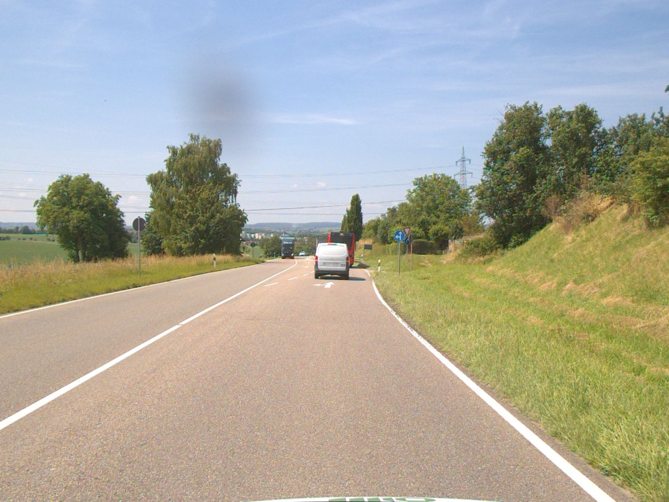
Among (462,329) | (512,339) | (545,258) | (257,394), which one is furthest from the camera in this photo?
(545,258)

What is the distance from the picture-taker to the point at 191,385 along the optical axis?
7587mm

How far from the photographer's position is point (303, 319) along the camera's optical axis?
1488cm

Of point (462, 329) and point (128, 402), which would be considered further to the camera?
point (462, 329)

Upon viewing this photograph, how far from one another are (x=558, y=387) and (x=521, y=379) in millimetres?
709

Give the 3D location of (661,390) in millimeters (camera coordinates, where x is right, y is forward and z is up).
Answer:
(3530, 7231, -1439)

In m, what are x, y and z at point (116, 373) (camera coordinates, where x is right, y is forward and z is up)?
(-2.63, 8.22, -1.41)

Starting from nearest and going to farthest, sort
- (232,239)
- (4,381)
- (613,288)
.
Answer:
(4,381) < (613,288) < (232,239)

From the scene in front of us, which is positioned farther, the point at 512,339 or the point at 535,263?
the point at 535,263

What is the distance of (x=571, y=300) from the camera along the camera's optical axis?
54.0 ft

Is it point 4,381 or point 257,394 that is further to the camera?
point 4,381

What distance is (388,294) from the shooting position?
2446cm

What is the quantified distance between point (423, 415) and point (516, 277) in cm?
1813

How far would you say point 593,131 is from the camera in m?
48.4

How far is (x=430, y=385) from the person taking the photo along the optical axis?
304 inches

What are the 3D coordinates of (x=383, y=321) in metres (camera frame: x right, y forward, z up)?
(1.07, 14.84, -1.47)

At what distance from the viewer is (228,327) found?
1316 cm

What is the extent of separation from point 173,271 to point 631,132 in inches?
1349

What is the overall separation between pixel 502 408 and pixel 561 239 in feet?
63.8

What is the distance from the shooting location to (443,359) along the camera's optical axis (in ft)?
31.6

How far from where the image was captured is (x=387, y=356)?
9824 mm

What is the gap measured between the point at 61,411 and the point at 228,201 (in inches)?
2720

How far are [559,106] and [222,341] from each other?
159ft
